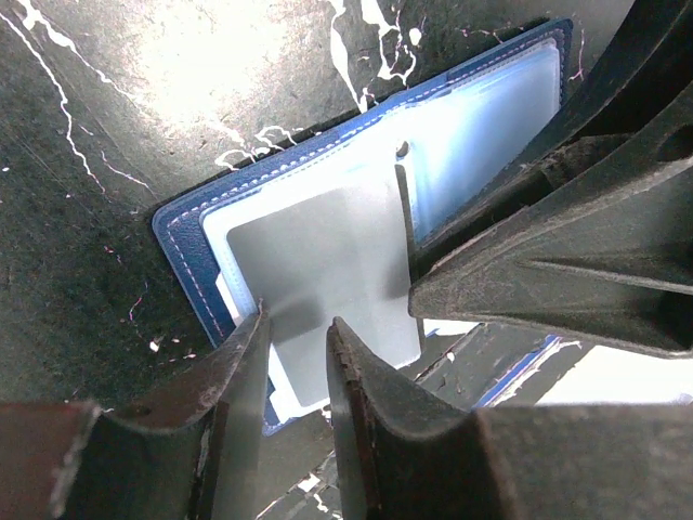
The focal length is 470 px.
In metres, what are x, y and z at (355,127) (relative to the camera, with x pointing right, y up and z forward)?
(0.002, 0.039, 0.139)

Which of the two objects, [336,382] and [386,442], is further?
[336,382]

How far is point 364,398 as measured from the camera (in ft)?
0.27

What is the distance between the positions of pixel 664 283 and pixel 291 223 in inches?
4.02

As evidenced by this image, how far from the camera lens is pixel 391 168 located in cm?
15.0

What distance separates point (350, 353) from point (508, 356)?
200mm

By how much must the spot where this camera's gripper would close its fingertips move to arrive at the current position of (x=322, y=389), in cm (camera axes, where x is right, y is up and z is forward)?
(0.7, -3.0, 2.9)

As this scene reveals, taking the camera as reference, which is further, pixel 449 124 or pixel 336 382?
pixel 449 124

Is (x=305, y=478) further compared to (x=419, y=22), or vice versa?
(x=305, y=478)

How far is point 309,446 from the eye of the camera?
204 millimetres

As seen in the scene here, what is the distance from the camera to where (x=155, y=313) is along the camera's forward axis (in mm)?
130

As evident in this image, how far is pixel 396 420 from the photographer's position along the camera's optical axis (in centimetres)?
6.7

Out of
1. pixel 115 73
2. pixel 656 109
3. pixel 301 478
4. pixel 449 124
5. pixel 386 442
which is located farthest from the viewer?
pixel 301 478

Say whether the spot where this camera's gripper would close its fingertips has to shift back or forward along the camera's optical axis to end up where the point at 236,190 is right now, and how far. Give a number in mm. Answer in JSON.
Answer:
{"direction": "back", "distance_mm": 22}

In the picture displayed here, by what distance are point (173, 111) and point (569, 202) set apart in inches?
4.02

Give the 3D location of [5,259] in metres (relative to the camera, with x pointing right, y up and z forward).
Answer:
(-0.079, 0.000, 0.101)

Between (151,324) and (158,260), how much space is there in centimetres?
2.1

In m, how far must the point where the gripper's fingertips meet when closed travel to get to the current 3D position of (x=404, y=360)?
0.07

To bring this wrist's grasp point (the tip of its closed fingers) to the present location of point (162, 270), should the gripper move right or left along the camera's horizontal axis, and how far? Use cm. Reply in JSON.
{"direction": "left", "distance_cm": 3.4}

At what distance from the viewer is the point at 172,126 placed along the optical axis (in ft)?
0.36

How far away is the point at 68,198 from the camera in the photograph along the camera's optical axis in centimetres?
10.3

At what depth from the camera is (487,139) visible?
168 millimetres

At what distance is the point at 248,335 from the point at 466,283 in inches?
2.63

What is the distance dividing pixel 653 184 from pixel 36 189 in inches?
5.55

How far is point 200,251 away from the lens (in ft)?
0.42

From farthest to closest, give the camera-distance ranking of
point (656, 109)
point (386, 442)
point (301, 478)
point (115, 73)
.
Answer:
point (301, 478) > point (656, 109) > point (115, 73) > point (386, 442)

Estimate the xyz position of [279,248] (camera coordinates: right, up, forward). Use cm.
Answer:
(-2.0, 0.3, 14.1)
